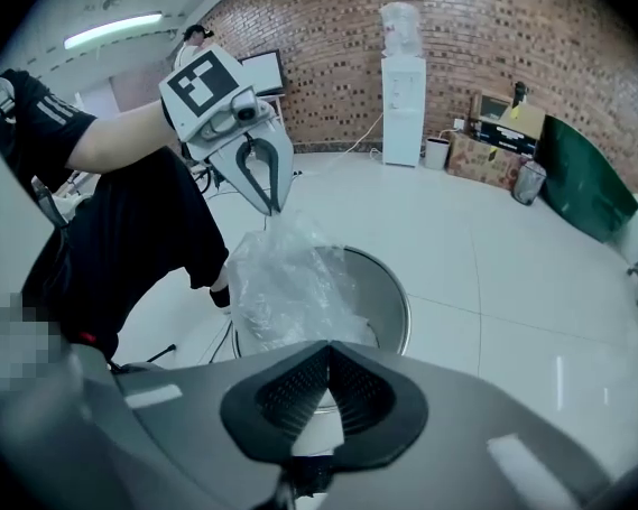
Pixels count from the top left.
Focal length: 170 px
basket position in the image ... 395,296
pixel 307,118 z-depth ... 161.9 centimeters
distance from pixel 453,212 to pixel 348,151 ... 136.4 centimeters
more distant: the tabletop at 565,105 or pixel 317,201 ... Not in the image
